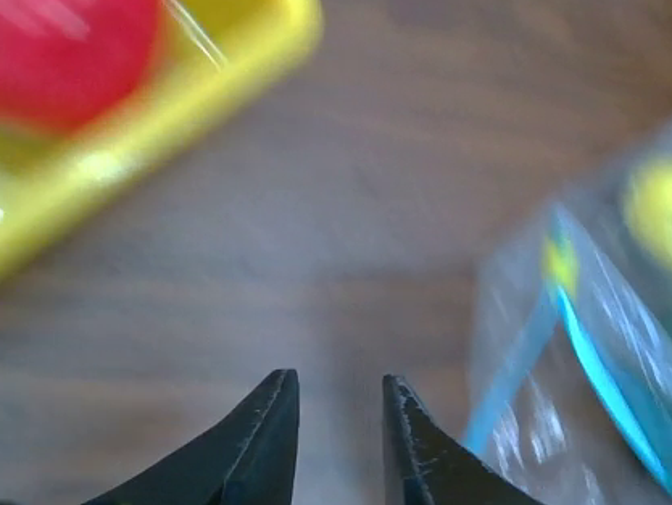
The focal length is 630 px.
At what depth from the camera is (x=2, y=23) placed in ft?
0.544

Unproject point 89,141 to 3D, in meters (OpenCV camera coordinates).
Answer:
(-0.074, -0.033, 0.194)

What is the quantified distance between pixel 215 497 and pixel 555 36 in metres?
0.314

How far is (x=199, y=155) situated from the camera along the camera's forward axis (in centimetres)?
25.1

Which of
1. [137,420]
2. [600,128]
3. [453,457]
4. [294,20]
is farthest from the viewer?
[600,128]

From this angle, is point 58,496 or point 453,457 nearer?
point 453,457

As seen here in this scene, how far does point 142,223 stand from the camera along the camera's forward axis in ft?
0.790

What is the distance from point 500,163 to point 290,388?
0.205 metres

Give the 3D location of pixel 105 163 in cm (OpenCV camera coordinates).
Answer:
(-6.3, -2.4, 17.8)

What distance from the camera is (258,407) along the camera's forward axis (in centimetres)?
11.7

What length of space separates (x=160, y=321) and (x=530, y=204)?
0.183m

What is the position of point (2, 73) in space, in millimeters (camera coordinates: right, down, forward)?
(-87, -46, 170)

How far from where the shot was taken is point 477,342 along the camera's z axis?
0.942 feet

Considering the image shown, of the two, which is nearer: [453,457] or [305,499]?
[453,457]

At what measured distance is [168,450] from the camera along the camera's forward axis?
0.767 feet

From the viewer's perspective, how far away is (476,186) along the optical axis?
0.297 meters

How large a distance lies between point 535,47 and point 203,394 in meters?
0.234

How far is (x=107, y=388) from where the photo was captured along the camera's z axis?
229 millimetres

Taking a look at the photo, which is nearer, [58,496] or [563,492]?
[58,496]

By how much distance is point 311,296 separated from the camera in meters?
0.261

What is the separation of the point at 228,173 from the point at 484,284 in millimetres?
127

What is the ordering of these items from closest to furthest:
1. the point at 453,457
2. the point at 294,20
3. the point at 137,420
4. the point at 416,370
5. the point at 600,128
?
the point at 453,457 → the point at 294,20 → the point at 137,420 → the point at 416,370 → the point at 600,128

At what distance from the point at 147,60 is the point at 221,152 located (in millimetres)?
67
